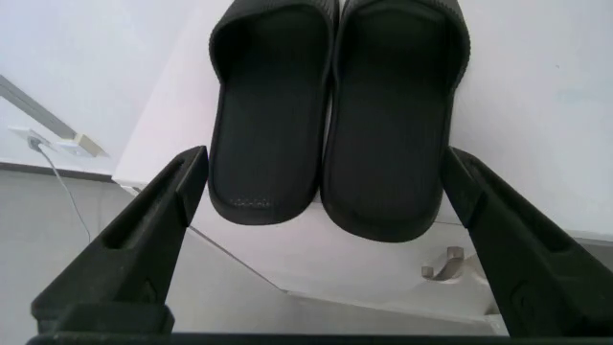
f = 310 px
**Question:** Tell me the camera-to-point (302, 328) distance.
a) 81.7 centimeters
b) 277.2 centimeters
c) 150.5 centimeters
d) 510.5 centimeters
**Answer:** a) 81.7 centimeters

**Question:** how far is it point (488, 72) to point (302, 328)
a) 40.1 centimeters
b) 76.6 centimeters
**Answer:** b) 76.6 centimeters

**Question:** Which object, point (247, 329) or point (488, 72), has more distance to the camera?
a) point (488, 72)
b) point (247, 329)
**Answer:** b) point (247, 329)

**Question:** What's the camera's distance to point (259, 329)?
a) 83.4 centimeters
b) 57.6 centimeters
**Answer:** a) 83.4 centimeters

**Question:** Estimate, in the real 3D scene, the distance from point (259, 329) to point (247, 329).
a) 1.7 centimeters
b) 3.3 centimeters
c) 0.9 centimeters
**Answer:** b) 3.3 centimeters

